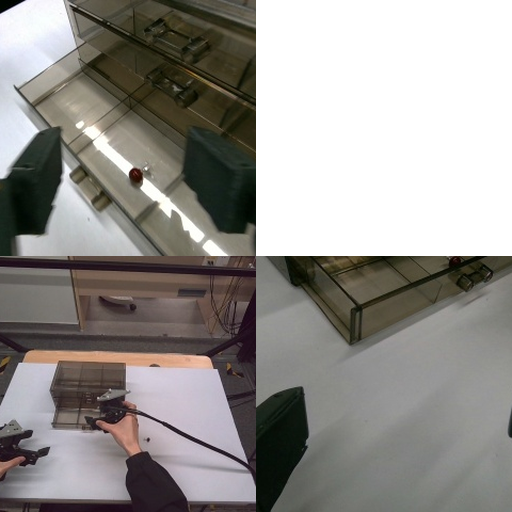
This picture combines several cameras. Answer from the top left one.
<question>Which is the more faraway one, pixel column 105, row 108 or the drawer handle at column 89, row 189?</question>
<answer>Pixel column 105, row 108</answer>
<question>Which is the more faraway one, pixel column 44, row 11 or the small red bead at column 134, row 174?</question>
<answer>Pixel column 44, row 11</answer>
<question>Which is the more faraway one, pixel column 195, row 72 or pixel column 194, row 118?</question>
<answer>Pixel column 194, row 118</answer>
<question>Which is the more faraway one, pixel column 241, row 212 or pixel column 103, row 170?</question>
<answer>Pixel column 103, row 170</answer>
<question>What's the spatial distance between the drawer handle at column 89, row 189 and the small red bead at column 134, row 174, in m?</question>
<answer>0.03 m</answer>
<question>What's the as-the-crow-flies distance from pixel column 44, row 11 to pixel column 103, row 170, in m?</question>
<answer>0.27 m</answer>
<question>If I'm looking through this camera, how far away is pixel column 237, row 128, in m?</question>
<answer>0.13 m</answer>
